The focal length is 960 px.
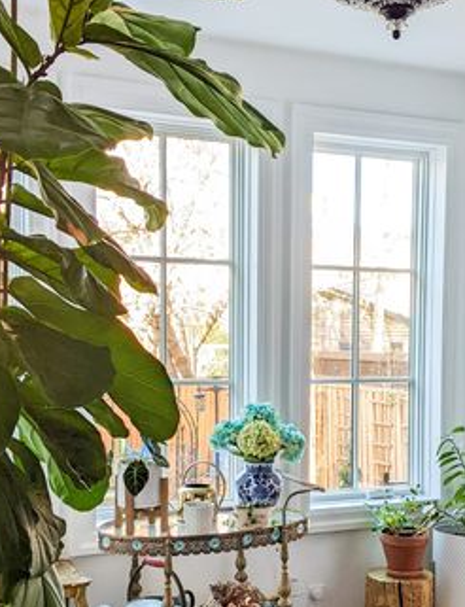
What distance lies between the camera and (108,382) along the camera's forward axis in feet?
3.47

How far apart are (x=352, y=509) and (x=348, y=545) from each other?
0.17 meters

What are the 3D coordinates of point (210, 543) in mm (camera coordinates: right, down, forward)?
(-78, 850, 3341)

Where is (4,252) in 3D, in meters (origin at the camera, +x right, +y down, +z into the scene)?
(-0.30, -0.07, 1.32)

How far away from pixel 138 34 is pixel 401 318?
307cm

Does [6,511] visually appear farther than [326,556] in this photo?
No

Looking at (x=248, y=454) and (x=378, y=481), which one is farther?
(x=378, y=481)

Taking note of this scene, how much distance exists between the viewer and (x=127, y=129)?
1509 millimetres

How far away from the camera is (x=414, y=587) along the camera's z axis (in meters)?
3.87

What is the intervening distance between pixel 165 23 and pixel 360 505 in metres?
2.99

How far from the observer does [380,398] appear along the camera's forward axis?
4333 millimetres

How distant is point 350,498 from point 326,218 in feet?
4.10

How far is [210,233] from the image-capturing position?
13.4ft

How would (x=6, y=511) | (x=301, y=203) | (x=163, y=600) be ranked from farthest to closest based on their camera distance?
(x=301, y=203) > (x=163, y=600) > (x=6, y=511)

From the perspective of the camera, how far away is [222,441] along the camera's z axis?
11.9ft

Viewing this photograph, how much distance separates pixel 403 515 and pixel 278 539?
2.45 ft

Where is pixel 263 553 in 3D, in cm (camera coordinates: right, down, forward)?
(13, 106, 400)

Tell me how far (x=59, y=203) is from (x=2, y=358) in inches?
8.6

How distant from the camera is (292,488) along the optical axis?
402 cm

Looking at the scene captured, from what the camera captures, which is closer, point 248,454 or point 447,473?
point 248,454

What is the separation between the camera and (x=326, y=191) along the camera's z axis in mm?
4254

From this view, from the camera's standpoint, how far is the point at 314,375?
4176mm

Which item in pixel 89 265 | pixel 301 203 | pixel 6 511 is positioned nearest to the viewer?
pixel 6 511
